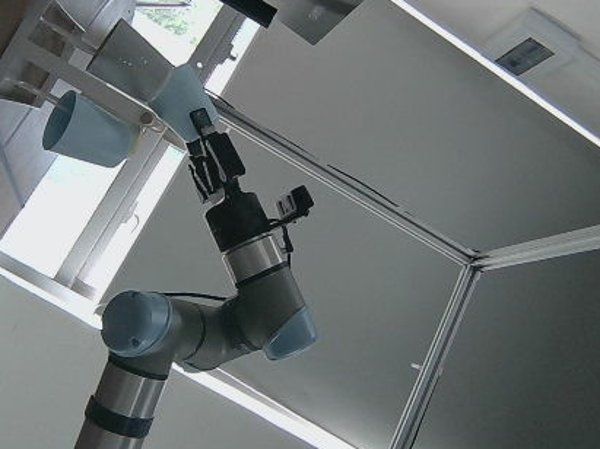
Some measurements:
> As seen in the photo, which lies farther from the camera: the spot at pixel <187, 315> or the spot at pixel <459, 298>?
the spot at pixel <459, 298>
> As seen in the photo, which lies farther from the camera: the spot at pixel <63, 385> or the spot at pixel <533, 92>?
the spot at pixel <533, 92>
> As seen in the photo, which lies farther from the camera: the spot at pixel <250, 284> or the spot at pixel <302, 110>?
the spot at pixel <302, 110>
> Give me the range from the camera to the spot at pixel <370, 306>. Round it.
2.7m
